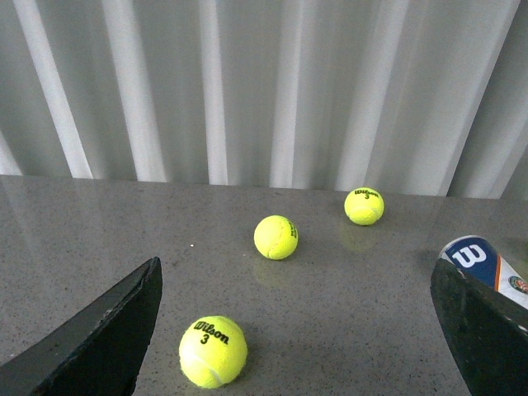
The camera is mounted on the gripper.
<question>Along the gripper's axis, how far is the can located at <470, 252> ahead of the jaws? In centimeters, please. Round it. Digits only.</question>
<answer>23</answer>
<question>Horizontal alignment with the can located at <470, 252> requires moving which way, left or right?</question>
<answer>right</answer>
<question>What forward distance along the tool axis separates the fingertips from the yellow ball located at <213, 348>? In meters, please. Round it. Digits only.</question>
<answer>0.12</answer>
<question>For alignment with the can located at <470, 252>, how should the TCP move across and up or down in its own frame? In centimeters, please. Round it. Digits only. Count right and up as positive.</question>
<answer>[23, -17]</answer>
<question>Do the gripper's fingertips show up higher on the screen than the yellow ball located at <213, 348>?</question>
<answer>yes</answer>
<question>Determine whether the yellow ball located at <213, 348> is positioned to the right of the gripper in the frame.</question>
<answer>no</answer>
